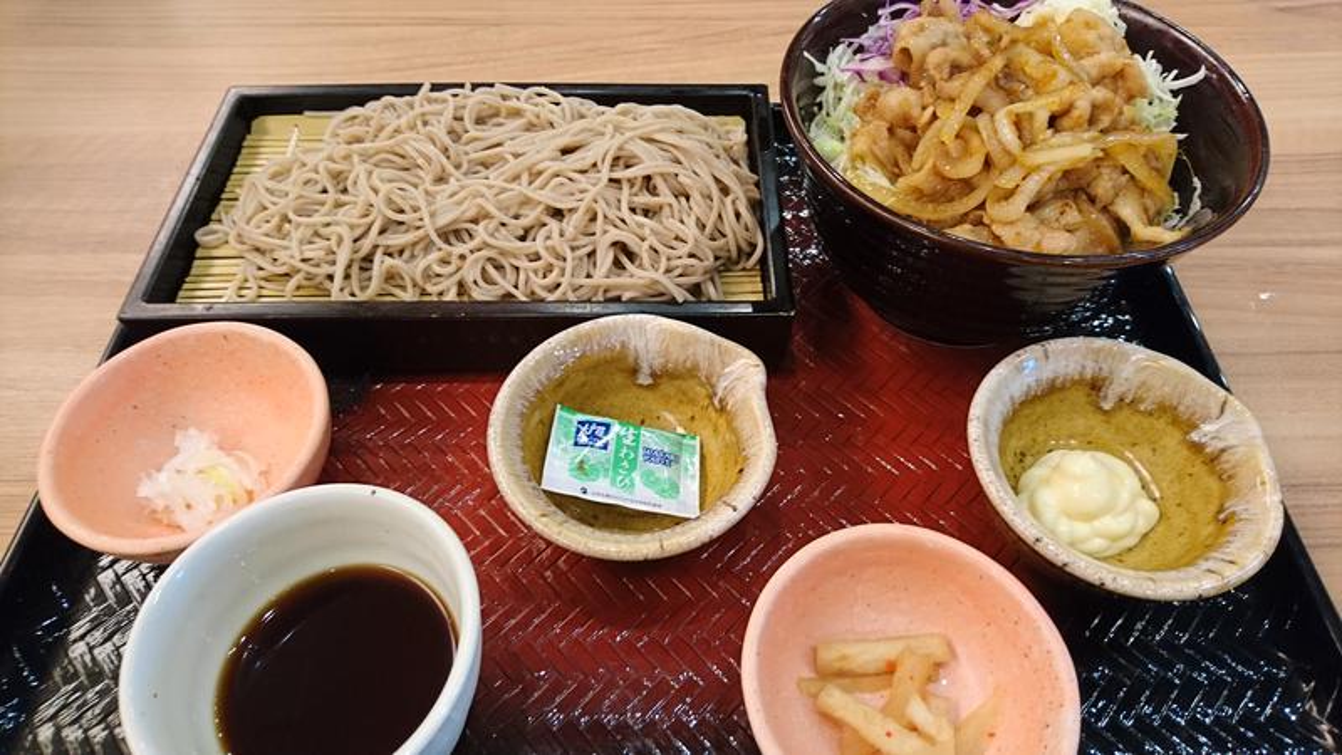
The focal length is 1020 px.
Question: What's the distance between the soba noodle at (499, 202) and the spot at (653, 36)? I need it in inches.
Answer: I'd say 7 inches.

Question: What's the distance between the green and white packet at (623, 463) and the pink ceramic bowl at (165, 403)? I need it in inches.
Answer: I'd say 6 inches.

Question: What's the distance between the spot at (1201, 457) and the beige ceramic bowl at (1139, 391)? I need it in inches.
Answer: I'd say 1 inch.

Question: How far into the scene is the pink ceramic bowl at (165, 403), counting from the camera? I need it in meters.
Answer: Maybe 0.33 meters.

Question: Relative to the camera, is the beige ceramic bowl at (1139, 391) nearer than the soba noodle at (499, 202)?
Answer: yes

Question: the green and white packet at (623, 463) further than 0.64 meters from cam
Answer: no

